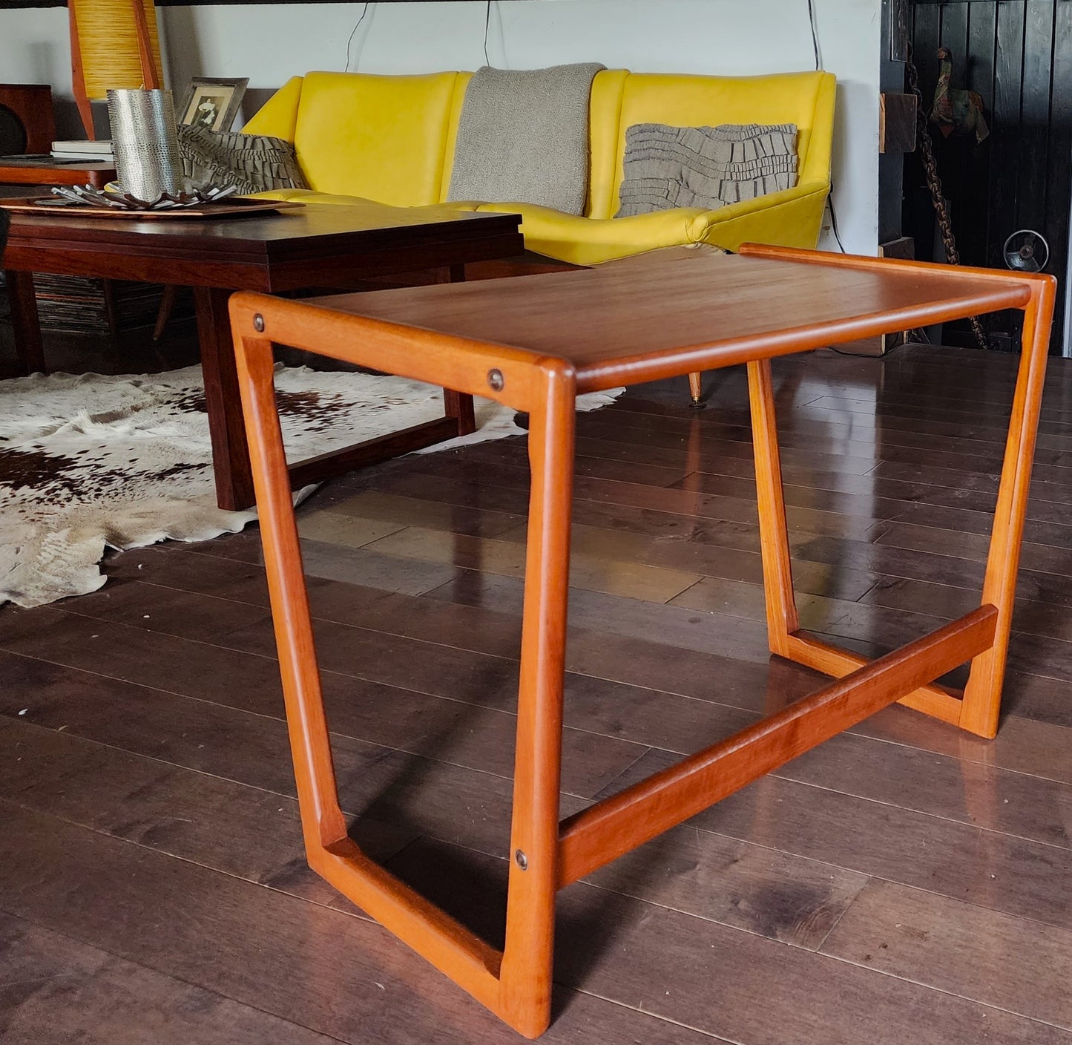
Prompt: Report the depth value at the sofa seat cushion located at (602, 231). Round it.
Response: 15 ft

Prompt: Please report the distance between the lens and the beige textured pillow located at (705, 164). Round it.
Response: 16 ft

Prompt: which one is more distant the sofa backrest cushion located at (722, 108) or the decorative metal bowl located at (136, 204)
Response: the sofa backrest cushion

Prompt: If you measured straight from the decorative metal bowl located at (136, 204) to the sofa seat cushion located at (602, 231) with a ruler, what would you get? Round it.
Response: 4 ft

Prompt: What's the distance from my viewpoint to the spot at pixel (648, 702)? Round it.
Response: 10 ft

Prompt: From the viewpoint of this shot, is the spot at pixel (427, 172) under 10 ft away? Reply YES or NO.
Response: NO

